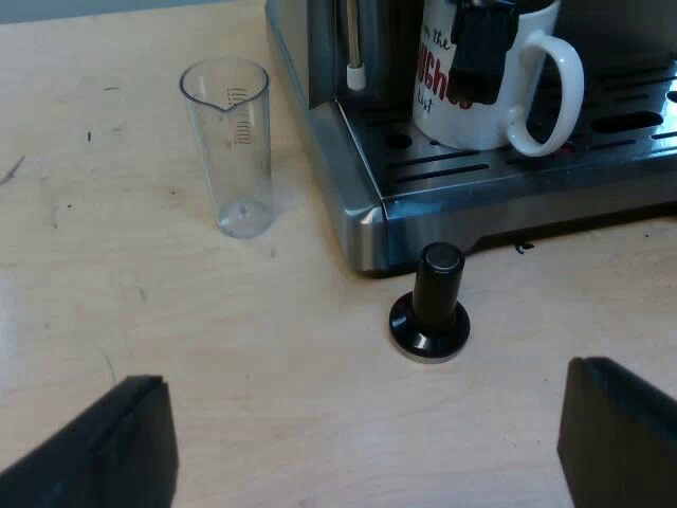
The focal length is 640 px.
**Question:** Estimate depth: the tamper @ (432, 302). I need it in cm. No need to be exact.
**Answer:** 36 cm

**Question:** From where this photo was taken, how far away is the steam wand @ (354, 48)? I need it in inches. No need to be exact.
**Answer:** 16 in

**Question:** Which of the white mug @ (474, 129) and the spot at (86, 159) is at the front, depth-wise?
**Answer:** the white mug @ (474, 129)

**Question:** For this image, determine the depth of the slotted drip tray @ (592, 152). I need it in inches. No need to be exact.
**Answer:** 17 in

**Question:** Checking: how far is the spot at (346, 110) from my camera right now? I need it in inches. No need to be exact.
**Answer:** 18 in

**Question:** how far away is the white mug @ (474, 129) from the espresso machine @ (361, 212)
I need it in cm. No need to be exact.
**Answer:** 9 cm

